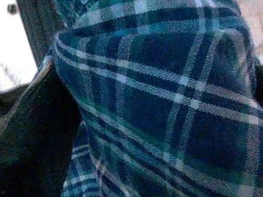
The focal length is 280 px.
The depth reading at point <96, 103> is 7 centimetres.
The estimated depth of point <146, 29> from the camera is 7 centimetres.
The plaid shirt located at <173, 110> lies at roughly 6 centimetres from the camera.
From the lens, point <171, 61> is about 6 centimetres away.
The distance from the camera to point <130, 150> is 7 centimetres.
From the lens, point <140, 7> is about 7 centimetres away.
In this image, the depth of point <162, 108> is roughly 6 centimetres.
